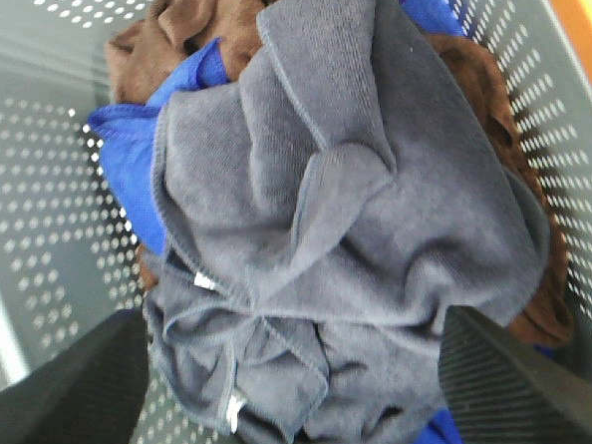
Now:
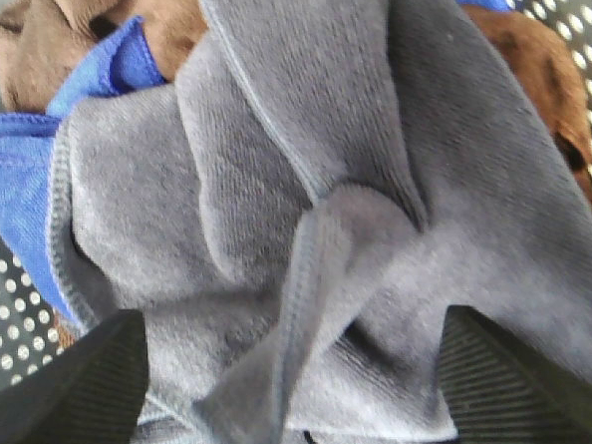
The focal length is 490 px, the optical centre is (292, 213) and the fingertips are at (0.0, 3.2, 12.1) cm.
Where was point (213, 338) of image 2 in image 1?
[255, 248]
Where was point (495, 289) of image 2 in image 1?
[441, 213]
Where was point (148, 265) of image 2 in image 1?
[212, 205]
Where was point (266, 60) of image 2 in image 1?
[297, 63]
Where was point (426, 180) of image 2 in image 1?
[394, 138]
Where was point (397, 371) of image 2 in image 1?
[377, 273]
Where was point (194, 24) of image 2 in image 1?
[252, 43]
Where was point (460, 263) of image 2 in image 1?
[420, 197]
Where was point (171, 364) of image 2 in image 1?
[227, 265]
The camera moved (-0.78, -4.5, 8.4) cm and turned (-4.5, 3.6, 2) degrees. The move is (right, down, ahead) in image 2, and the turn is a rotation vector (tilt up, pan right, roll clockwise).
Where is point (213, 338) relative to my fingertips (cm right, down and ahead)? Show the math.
In image 1: (255, 248)
Lens distortion: small
With the camera's turn undone = (255, 248) rotated by (4.5, -3.6, -2) degrees = (225, 211)
Shift in y = 211 − 338 = -127 px
Pixels from centre = 211 − 213 = -2 px
Depth = (focal length × move down − pixels from centre × move ahead) / shift = (490 × (-4.5) − (-2) × 8.4) / (-127) = (-2205 − (-16.8)) / (-127) = -2188.2 / (-127) = 17.2 cm
Right of the camera = (x − centre x) × depth / focal length = (213 − 292) × 17.2 / 490 = -2.8 cm
Down from the camera = (y − centre y) × depth / focal length = (338 − 213) × 17.2 / 490 = 4.4 cm
Offset = (right, down, depth) − fingertips = (-2.8, 4.4, 17.2) − (0.0, 3.2, 12.1) = (-2.8, 1.2, 5.1) cm
Is that point where the fingertips would close? no
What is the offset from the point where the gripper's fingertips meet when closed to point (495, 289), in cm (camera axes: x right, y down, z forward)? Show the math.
In image 1: (441, 213)
Lens distortion: small
With the camera's turn undone = (441, 213) rotated by (4.5, -3.6, -2) degrees = (408, 170)
Shift in y = 170 − 289 = -119 px
Pixels from centre = 170 − 213 = -43 px
Depth = (focal length × move down − pixels from centre × move ahead) / shift = (490 × (-4.5) − (-43) × 8.4) / (-119) = (-2205 − (-361.2)) / (-119) = -1843.8 / (-119) = 15.5 cm
Right of the camera = (x − centre x) × depth / focal length = (495 − 292) × 15.5 / 490 = 6.4 cm
Down from the camera = (y − centre y) × depth / focal length = (289 − 213) × 15.5 / 490 = 2.4 cm
Offset = (right, down, depth) − fingertips = (6.4, 2.4, 15.5) − (0.0, 3.2, 12.1) = (6.4, -0.8, 3.4) cm
Is that point where the fingertips would close? no
